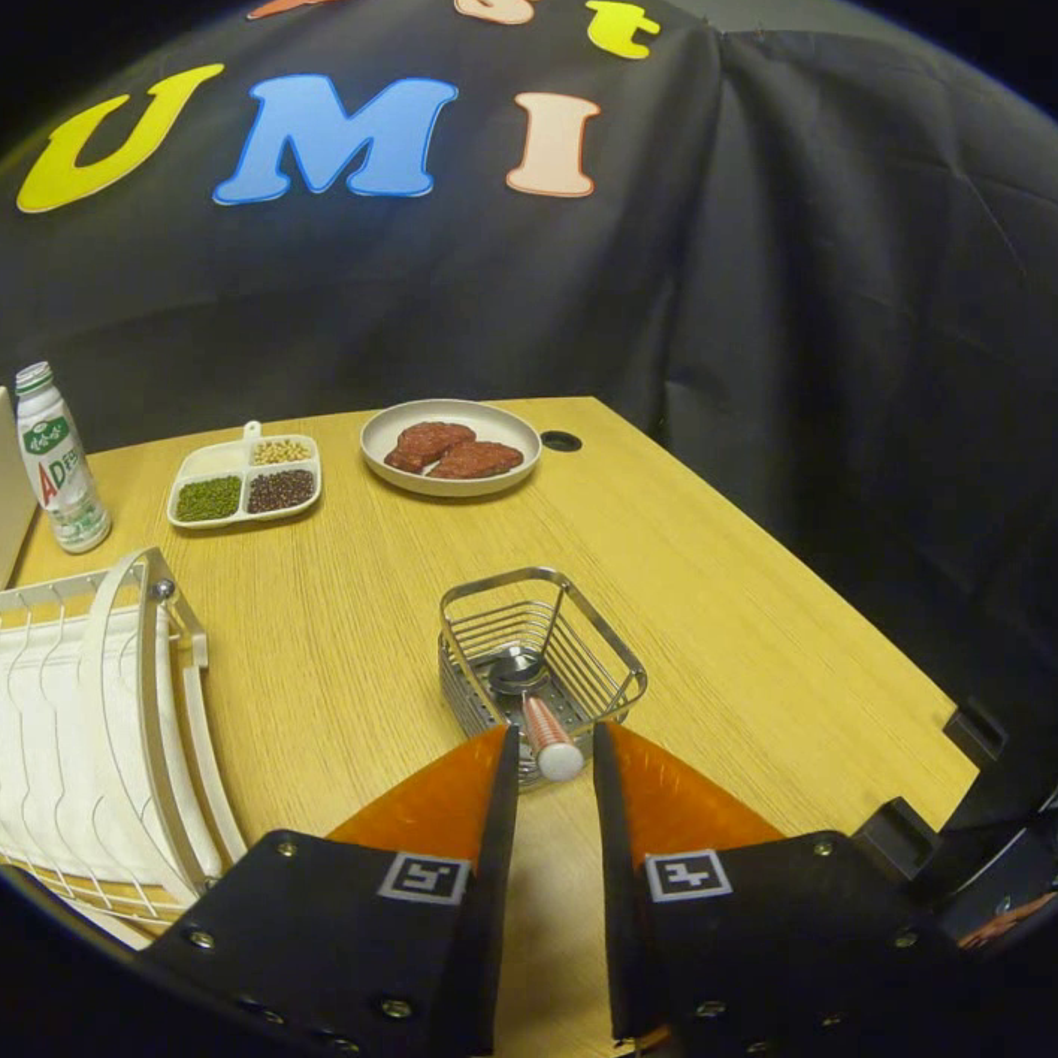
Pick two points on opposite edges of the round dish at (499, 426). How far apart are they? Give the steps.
Physical size ≈ 19.4 cm
Edges: (360, 448), (541, 448)
Size in pixels = 541 - 360 = 181 px
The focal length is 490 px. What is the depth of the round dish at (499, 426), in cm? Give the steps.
Distance from the camera = focal length × physical size / size in pixels = 490 × 19.4 / 181 = 52.5 cm
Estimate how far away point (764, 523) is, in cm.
95.3
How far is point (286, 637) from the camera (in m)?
0.281
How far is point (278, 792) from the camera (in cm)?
19.4
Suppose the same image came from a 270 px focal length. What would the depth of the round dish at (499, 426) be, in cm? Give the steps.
Distance from the camera = focal length × physical size / size in pixels = 270 × 19.4 / 181 = 28.9 cm
